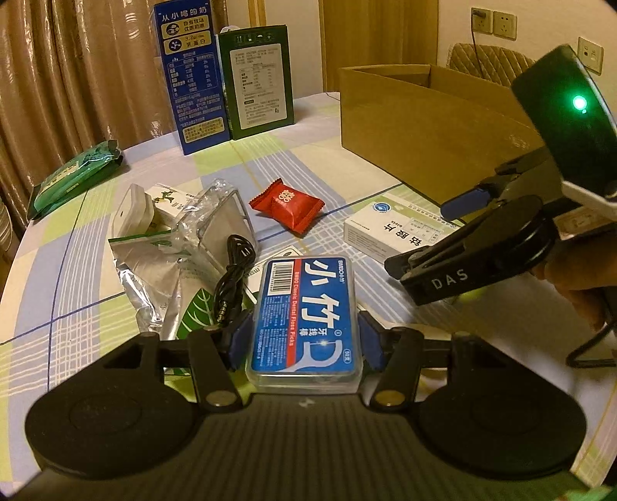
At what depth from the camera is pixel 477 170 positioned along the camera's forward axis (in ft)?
0.76

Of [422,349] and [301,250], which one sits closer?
[422,349]

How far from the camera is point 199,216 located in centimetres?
20.6

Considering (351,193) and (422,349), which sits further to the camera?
(351,193)

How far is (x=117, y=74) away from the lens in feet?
3.02

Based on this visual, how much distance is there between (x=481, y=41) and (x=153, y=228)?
1.01 metres

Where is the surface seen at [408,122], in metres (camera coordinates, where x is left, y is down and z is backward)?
(-0.113, -0.137, -0.283)

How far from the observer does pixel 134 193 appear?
0.858 feet

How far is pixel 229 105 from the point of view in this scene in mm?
427

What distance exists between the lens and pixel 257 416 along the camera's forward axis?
0.178 feet

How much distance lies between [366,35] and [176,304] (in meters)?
0.80

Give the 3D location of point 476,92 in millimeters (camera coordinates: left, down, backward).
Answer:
(-272, -247, -353)

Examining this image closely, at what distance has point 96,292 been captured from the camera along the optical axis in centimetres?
23.3

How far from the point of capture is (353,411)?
0.186 ft

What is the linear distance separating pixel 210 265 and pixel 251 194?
0.15 metres

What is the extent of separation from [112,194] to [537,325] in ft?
1.83

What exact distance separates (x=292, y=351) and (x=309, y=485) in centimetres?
8.6

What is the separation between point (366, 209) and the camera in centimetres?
26.3

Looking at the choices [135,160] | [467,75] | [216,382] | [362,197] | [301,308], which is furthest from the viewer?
[135,160]

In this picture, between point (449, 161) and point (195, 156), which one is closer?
point (449, 161)

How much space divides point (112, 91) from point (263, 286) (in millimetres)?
1354

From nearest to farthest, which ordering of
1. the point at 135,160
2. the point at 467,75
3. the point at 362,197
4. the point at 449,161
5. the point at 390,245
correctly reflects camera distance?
the point at 390,245, the point at 449,161, the point at 362,197, the point at 467,75, the point at 135,160

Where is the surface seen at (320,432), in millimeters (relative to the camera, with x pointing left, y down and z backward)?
(-3, 38, -50)
